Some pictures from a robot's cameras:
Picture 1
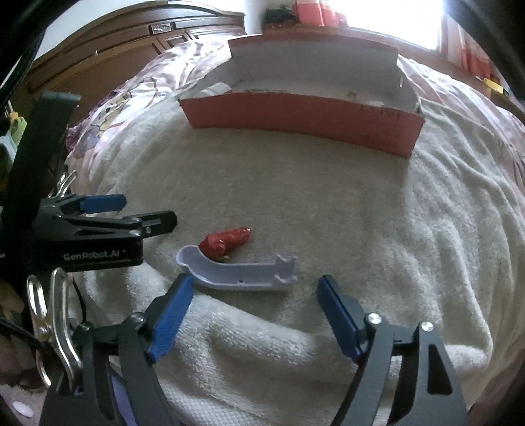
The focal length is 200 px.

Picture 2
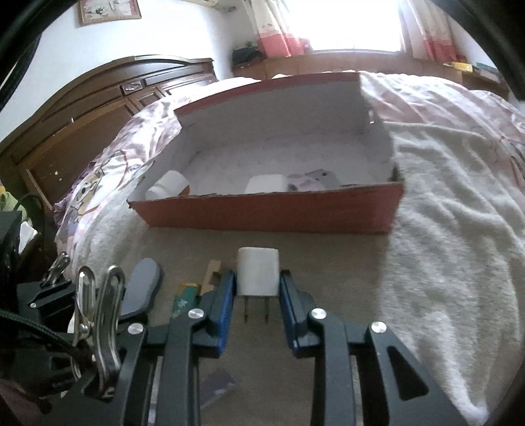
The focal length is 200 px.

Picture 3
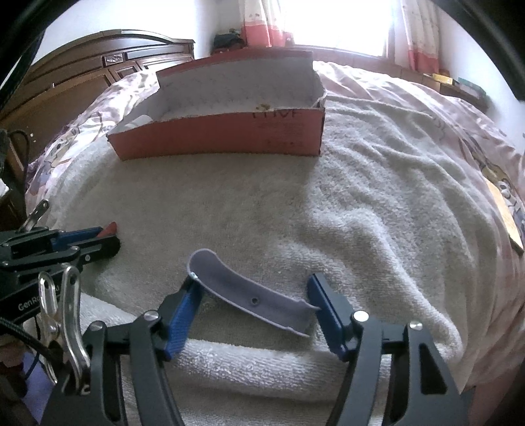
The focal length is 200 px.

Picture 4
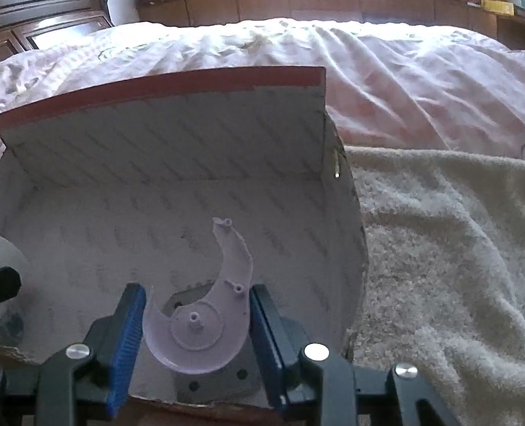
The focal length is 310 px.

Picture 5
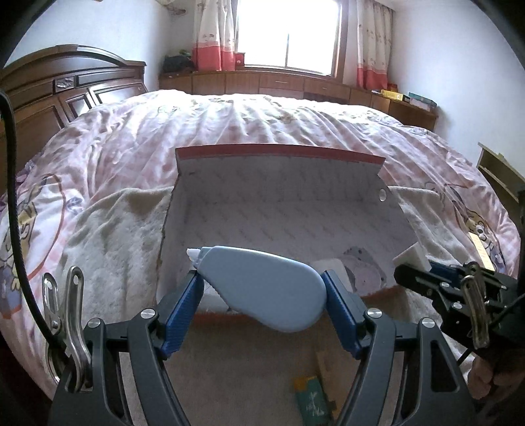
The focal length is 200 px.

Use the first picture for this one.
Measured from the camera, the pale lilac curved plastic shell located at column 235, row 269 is 13 centimetres away.
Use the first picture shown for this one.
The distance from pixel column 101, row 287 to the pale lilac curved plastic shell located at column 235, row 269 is 11 centimetres.
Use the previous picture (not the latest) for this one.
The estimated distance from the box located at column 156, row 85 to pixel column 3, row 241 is 14 centimetres.
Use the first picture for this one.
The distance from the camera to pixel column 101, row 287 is 12 centimetres.
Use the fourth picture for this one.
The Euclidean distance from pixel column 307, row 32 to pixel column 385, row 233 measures 43 centimetres.
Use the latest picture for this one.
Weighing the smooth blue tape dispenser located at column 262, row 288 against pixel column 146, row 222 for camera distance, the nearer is the smooth blue tape dispenser located at column 262, row 288.
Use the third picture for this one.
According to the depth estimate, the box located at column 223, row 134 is 19 centimetres from the camera.
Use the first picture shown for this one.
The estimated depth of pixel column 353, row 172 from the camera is 16 centimetres.
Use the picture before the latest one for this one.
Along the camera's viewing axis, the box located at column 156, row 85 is 17 centimetres out.
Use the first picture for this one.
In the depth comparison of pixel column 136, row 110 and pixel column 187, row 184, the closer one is pixel column 187, row 184.
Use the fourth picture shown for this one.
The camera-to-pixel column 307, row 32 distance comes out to 47 centimetres.
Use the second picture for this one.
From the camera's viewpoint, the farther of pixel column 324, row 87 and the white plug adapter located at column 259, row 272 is pixel column 324, row 87.
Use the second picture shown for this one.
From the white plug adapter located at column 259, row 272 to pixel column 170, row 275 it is 11 centimetres.
